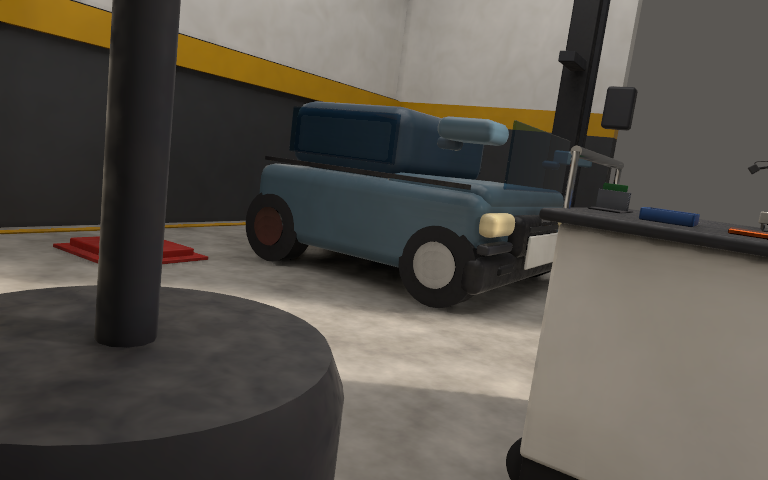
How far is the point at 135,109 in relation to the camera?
19.09 inches

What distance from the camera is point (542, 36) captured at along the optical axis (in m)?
6.91

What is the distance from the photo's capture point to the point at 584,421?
133.5 centimetres

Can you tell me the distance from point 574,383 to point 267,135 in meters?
5.28

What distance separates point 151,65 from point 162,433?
310 millimetres

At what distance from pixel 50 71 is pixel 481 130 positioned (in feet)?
11.04

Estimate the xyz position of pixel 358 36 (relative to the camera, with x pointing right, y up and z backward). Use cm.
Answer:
(-33.1, 264.3, -715.0)

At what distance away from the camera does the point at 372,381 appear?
2125mm

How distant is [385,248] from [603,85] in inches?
175.23

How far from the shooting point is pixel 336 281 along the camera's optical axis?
146.37 inches

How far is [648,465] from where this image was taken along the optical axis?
1261 millimetres

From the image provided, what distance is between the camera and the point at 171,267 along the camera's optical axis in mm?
3518

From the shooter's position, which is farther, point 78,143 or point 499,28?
point 499,28

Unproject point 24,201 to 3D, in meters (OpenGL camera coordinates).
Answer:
(-2.717, 0.291, -4.162)

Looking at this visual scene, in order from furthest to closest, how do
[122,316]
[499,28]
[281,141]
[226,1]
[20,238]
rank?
[499,28], [281,141], [226,1], [20,238], [122,316]

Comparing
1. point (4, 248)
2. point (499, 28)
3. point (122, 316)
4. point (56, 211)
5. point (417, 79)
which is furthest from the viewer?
point (417, 79)

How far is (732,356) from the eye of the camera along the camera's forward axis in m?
1.16

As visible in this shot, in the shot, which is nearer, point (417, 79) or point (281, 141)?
point (281, 141)

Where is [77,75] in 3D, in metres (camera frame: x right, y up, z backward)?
(-2.400, 1.288, -4.312)

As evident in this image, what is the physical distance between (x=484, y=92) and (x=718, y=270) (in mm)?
6554

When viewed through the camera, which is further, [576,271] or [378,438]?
[378,438]

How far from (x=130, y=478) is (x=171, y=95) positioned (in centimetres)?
32.6

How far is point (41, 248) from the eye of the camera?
3.58 meters
